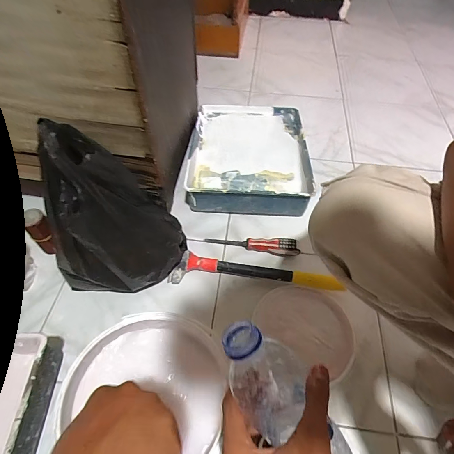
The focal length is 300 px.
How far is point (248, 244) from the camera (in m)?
0.628
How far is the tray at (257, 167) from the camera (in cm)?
76.3
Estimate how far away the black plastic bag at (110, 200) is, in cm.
49.7
